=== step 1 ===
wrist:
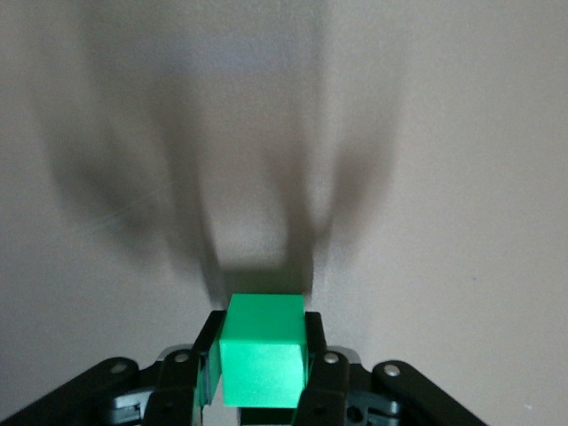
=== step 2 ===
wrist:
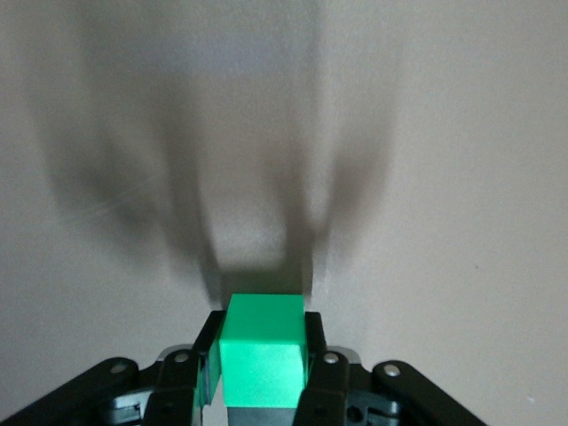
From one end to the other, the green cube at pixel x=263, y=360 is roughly 4.7 cm.
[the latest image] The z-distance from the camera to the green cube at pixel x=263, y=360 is 13.1 cm.
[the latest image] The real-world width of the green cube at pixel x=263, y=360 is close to 3.3 cm.
